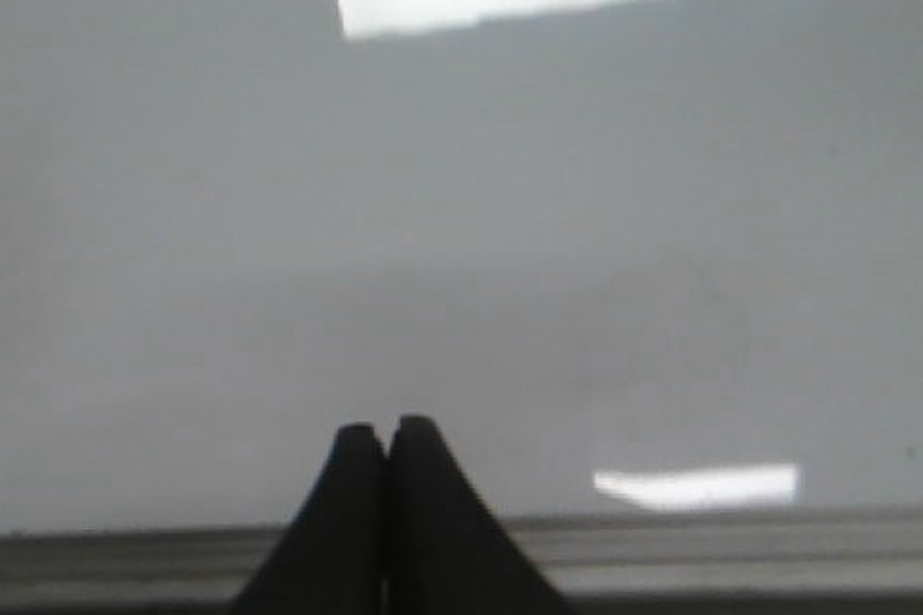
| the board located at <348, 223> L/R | left |
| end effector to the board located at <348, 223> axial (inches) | 4.9 |
